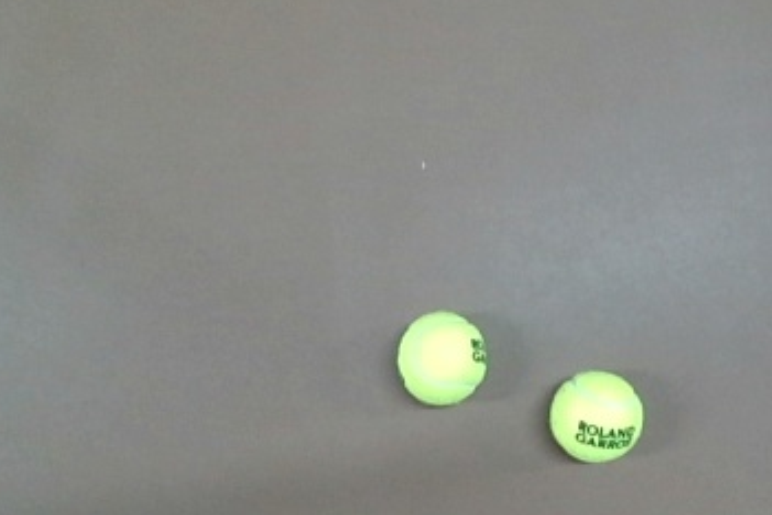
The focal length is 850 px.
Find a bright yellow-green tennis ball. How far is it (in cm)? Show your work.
Location: (440, 357)
Edges: (409, 391), (474, 326)
Size in pixels = √((474 − 409)² + (391 − 326)²) = 92 px
Actual size ≈ 6.7 cm
Distance from the camera = focal length × actual size / size in pixels = 850 × 6.7 / 92 = 61.9 cm
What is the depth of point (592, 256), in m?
0.665
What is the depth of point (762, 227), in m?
0.663
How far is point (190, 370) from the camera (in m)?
0.671
